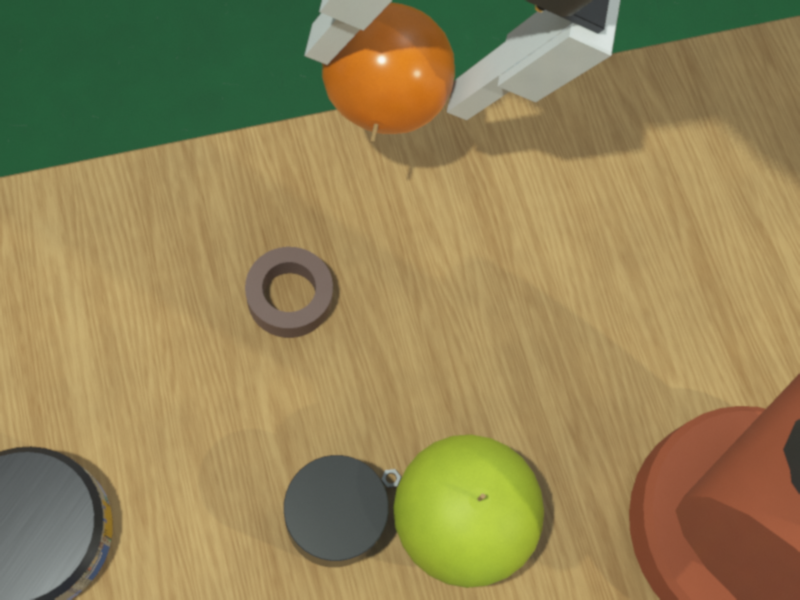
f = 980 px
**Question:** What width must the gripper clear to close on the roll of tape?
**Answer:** ~51 mm

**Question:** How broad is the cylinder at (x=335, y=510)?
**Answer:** ~56 mm

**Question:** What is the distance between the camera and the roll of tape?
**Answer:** ~596 mm

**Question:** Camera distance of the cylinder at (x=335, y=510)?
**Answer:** ~523 mm

